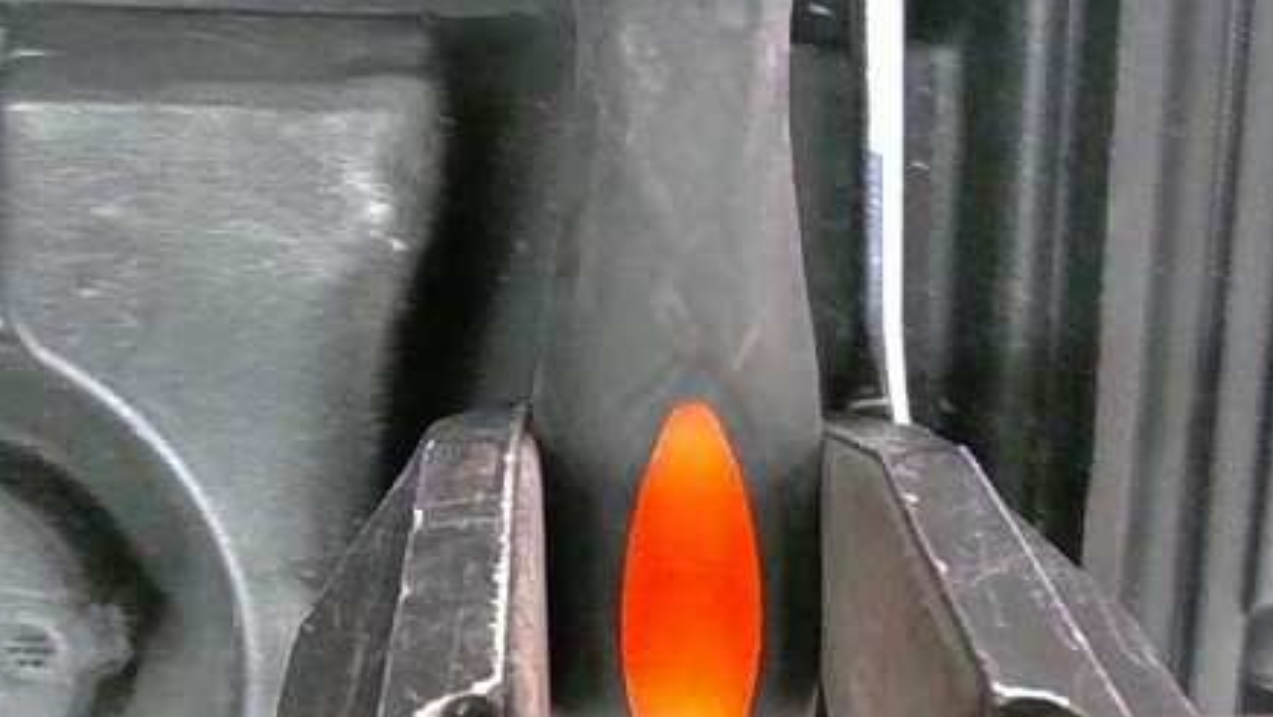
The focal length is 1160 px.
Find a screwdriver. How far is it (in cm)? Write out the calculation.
Position in the image: (677, 403)
Endpoints: (559, 270), (803, 272)
Size in the image = √((803 - 559)² + (272 - 270)²) = 244 px
Actual size ≈ 1.8 cm
Distance from the camera = focal length × actual size / size in the image = 1160 × 1.8 / 244 = 8.6 cm
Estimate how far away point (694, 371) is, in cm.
8.4
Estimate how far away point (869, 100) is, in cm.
10.6
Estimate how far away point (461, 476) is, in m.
0.080
